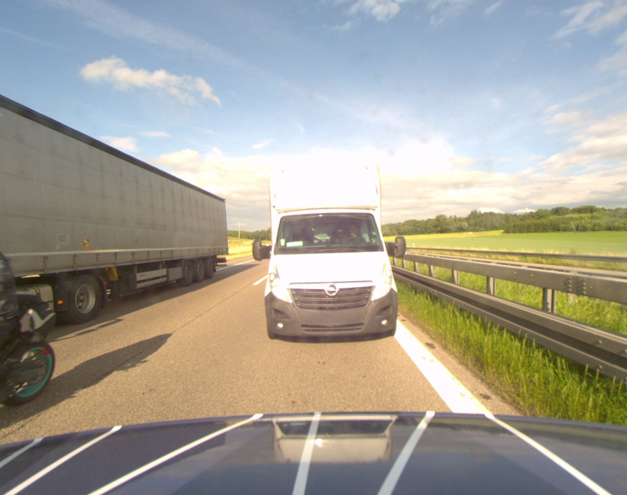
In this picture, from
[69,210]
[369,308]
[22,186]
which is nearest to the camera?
[369,308]

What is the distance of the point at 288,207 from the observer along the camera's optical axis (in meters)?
5.84

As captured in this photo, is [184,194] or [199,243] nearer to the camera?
[184,194]

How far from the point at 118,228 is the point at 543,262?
2622 centimetres

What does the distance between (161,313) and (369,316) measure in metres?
5.91

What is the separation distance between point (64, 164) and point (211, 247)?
29.4ft

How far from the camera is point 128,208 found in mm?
8658

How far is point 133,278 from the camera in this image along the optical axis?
9007mm

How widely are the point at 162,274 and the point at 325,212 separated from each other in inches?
275

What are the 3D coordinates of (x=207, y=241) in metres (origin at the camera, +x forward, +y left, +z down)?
(14.75, 4.67, -0.27)

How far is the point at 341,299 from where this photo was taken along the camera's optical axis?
15.6ft

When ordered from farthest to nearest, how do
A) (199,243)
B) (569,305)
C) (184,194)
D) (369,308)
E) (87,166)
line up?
(199,243) → (184,194) → (87,166) → (369,308) → (569,305)

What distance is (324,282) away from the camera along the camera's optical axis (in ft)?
15.7

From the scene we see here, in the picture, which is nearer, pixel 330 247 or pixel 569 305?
pixel 569 305

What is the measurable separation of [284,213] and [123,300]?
7.58 m

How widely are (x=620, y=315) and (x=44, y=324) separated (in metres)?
5.09

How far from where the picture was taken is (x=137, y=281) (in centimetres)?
904

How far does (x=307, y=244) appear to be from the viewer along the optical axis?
6739 millimetres

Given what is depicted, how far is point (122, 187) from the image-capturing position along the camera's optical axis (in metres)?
8.34

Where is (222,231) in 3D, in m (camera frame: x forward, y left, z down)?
(17.02, 4.62, -0.83)

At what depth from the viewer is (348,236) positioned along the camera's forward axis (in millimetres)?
6526

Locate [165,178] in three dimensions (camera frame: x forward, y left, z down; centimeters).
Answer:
(1072, 474, -220)

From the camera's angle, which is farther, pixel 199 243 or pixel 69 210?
pixel 199 243
